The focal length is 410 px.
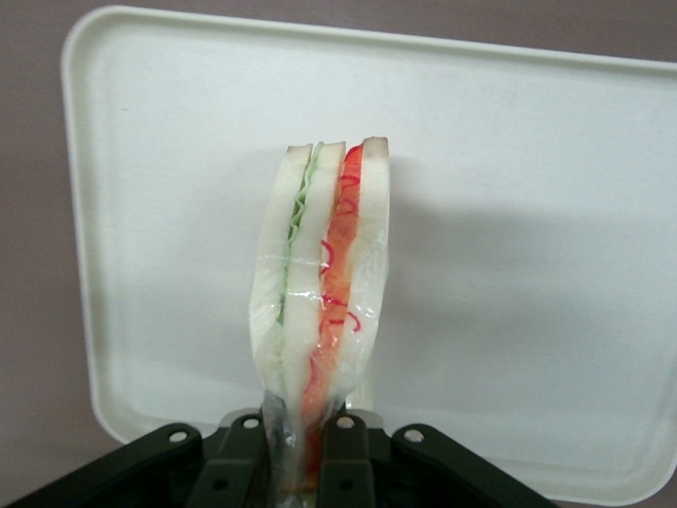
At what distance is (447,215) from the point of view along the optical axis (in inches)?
9.10

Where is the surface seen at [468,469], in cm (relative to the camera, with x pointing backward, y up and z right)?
(-9.6, -4.9, 3.0)

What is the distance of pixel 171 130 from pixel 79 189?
2.54 inches

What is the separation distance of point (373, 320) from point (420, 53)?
14.7 centimetres

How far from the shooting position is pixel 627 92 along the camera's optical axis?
0.685 ft

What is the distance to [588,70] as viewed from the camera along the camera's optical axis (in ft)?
0.678

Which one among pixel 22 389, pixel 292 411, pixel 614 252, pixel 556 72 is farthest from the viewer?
pixel 22 389

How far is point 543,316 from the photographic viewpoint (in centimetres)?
24.7

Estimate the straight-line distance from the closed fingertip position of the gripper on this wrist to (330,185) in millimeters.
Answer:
83

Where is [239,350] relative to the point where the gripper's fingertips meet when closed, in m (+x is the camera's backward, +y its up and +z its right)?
(-0.100, -0.006, -0.053)

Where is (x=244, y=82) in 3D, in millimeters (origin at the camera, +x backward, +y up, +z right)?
(-217, 94, -51)

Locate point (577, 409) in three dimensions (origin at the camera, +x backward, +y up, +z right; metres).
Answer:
(-0.264, -0.097, 0.152)

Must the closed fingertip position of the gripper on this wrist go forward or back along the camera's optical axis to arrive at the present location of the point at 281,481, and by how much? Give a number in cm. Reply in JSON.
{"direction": "back", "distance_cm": 4.3}

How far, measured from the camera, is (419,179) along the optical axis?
226 millimetres

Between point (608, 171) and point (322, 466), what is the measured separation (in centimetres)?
21.8

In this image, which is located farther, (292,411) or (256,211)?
(256,211)

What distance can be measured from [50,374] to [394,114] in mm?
282

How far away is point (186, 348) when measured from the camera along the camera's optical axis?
266mm

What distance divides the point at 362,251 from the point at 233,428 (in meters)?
0.071

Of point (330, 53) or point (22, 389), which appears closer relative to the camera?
point (330, 53)

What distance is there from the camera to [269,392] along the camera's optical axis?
134mm

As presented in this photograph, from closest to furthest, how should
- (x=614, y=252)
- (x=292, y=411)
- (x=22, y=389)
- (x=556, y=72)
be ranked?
(x=292, y=411) → (x=556, y=72) → (x=614, y=252) → (x=22, y=389)

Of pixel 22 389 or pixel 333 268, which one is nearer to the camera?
pixel 333 268

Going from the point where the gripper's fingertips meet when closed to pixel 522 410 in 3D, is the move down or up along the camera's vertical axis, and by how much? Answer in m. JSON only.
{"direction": "down", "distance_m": 0.046}

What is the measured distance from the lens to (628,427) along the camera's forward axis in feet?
0.872

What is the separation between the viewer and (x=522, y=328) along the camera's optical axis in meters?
0.249

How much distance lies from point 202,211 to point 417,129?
13.0cm
